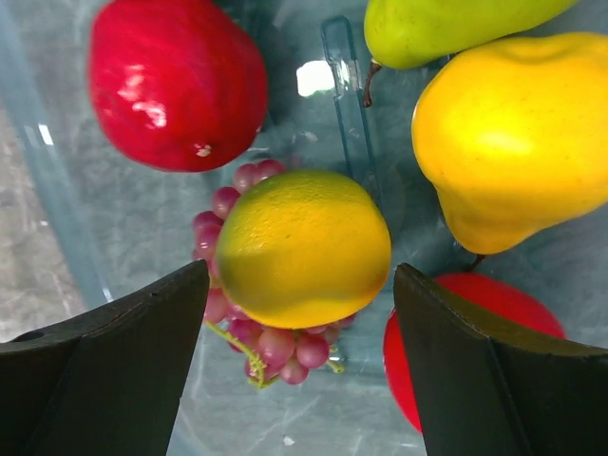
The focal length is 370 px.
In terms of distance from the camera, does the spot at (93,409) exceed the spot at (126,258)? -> Nope
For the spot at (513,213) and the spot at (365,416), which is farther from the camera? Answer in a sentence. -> Of the spot at (513,213) and the spot at (365,416), the one with the larger depth is the spot at (365,416).
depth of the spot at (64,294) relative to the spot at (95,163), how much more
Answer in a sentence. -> The distance from the camera to the spot at (64,294) minus the distance to the spot at (95,163) comes out to 2.0 inches.
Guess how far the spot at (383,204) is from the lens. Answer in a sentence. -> Looking through the camera, the spot at (383,204) is about 7.8 inches away.
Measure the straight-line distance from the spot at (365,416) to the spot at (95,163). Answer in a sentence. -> The spot at (365,416) and the spot at (95,163) are 9.7 inches apart.
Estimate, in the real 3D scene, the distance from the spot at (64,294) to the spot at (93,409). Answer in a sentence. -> The spot at (64,294) and the spot at (93,409) sit about 10.6 inches from each other.
